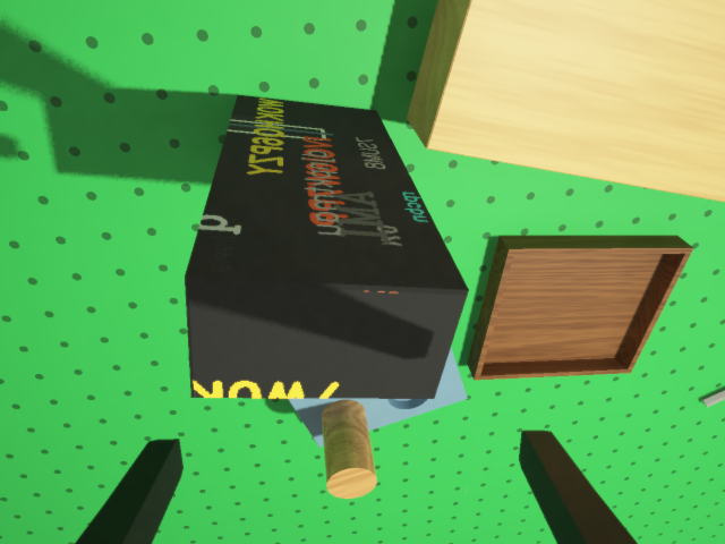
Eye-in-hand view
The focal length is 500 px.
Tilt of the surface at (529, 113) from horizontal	0°
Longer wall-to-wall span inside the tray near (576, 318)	95 mm
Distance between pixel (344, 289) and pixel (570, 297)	219 mm
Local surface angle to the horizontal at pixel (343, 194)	90°
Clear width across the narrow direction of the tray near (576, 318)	84 mm
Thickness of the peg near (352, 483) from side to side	25 mm
